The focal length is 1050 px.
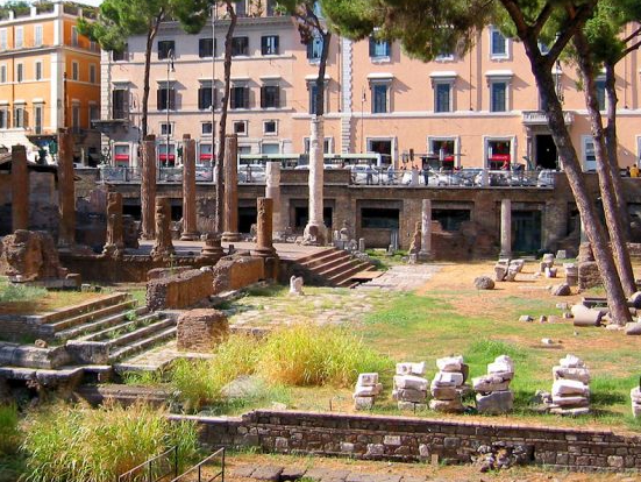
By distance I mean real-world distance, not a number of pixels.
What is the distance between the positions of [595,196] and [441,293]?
12.9 meters

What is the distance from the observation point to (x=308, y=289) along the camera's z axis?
3112 centimetres

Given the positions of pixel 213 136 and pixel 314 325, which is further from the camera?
pixel 213 136

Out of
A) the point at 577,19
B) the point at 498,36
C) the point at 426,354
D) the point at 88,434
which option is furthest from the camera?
the point at 498,36

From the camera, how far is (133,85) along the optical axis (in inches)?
2185

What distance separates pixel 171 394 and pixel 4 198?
27.7 m

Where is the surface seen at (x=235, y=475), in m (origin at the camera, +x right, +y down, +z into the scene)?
(-1.12, 3.07, 13.76)

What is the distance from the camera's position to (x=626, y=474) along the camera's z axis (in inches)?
543

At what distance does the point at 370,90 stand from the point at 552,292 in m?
23.9

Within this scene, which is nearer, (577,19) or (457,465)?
(457,465)

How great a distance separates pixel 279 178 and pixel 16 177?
1155 centimetres

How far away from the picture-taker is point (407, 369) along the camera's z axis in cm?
1609

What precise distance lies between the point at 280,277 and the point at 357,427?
1753 cm

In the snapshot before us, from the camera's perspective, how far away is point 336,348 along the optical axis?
17835 millimetres

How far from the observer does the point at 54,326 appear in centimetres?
2032

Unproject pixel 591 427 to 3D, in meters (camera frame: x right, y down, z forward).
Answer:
(3.59, 2.48, 14.33)

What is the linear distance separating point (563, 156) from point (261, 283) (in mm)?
10486

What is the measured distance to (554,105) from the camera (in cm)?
2349

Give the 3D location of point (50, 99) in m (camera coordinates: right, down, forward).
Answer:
(-15.52, -8.13, 59.05)

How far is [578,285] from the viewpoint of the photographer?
96.9ft

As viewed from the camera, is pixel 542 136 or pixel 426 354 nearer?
pixel 426 354

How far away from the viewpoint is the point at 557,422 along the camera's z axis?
48.6 feet

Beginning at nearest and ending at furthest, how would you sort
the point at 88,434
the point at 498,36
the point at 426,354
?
1. the point at 88,434
2. the point at 426,354
3. the point at 498,36
